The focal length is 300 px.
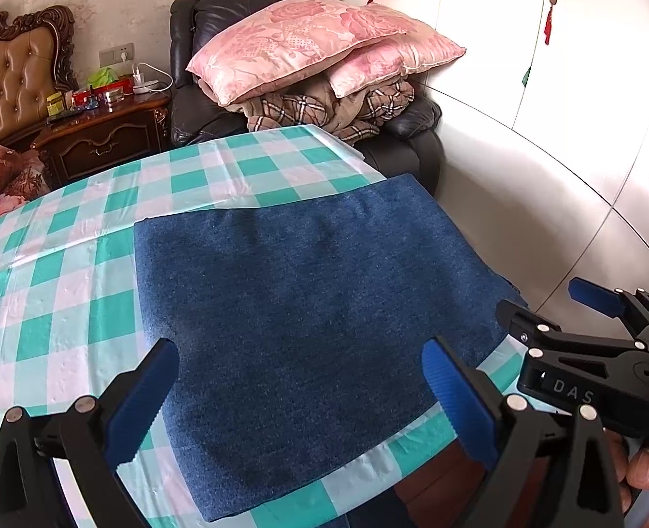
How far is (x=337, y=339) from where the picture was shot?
0.211 m

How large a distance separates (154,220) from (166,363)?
8.90 inches

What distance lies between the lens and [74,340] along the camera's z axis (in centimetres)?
20.6

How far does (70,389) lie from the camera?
6.79 inches

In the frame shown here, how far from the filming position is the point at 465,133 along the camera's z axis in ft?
2.872

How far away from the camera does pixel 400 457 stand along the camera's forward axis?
0.184 m

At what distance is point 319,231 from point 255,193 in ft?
0.495

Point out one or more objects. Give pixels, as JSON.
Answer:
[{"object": "dark armchair", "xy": [192, 89]}, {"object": "worktop", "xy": [37, 277]}]

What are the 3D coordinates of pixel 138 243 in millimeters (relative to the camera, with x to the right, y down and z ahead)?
(-180, -19, 248)

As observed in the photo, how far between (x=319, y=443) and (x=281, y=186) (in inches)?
13.12

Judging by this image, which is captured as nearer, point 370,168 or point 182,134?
point 370,168

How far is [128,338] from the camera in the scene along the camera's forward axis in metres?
0.221

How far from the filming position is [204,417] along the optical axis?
0.509ft

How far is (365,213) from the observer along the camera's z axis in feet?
0.982

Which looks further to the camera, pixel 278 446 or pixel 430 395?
pixel 430 395

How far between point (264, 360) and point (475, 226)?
1006 mm

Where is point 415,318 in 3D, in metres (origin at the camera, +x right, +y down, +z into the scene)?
(0.073, 0.044, 0.231)

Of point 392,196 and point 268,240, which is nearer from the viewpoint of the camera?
point 268,240
